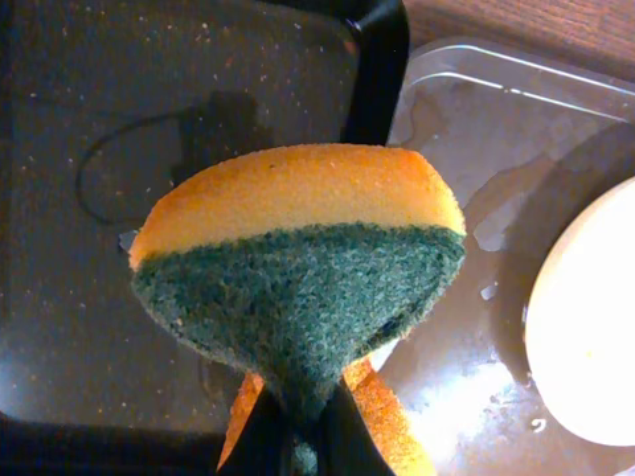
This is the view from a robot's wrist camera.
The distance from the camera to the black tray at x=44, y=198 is 19.4 cm.
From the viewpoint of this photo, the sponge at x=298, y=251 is 6.9 cm away.
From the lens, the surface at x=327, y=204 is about 7.3 cm away.
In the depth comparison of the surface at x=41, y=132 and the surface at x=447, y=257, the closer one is the surface at x=447, y=257.
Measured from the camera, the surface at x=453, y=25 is 21.2 cm away.
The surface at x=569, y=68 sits 22.4 cm from the camera.
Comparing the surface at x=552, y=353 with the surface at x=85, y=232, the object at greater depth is the surface at x=552, y=353.
